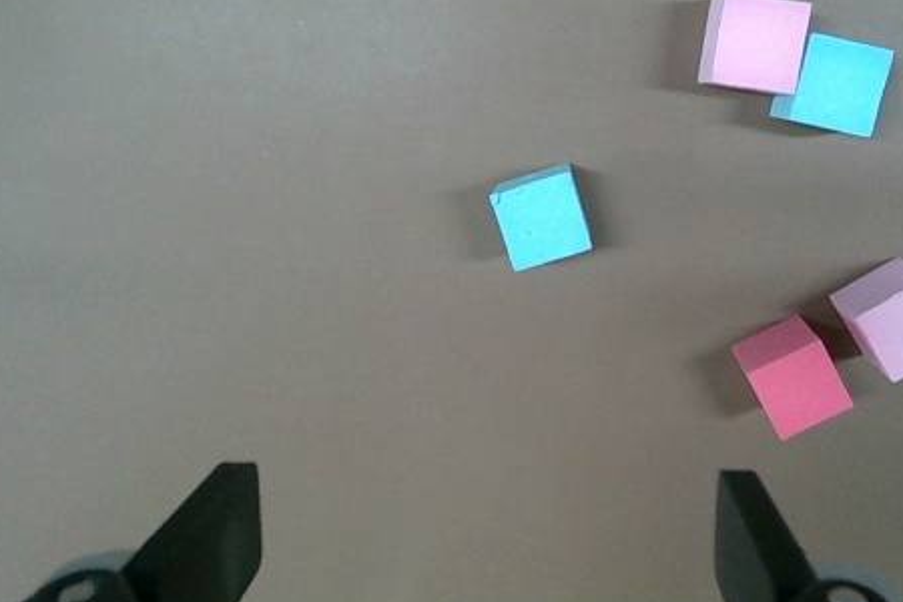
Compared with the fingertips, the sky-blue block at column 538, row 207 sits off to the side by 1 cm to the right.
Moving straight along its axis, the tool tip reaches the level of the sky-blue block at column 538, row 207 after 39 cm.
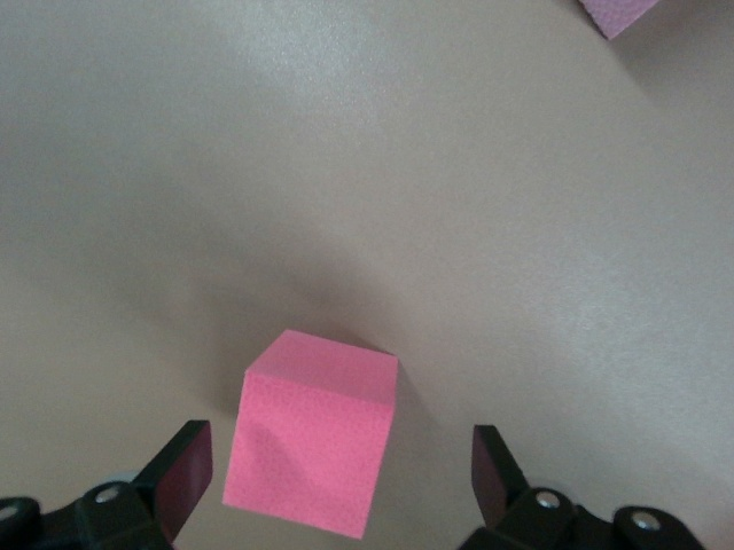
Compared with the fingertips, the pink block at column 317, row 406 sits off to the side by 1 cm to the left.
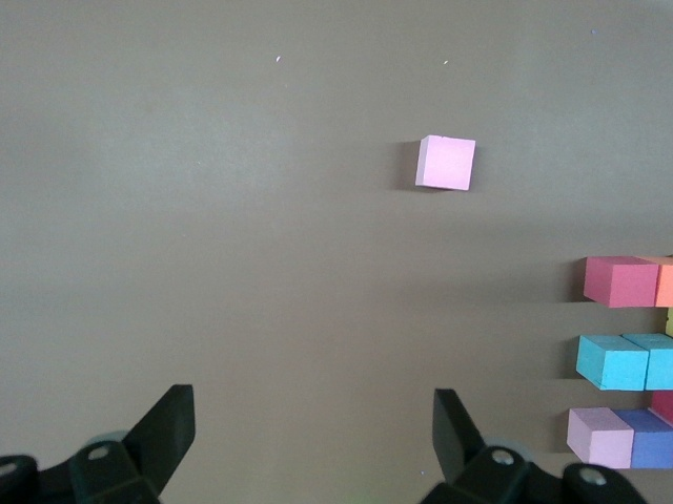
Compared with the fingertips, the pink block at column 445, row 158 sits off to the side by 14 cm to the right.
